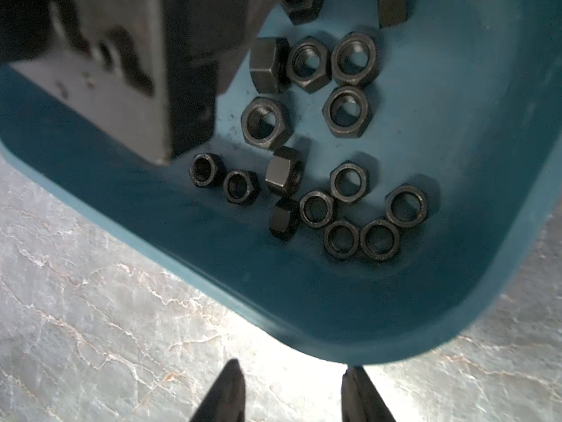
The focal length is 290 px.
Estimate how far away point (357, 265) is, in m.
0.142
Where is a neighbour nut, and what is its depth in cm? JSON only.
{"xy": [283, 175], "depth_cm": 14.0}
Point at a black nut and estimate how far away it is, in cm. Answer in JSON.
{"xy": [272, 48], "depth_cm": 13.8}
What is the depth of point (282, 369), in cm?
16.2
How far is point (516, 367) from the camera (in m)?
0.125
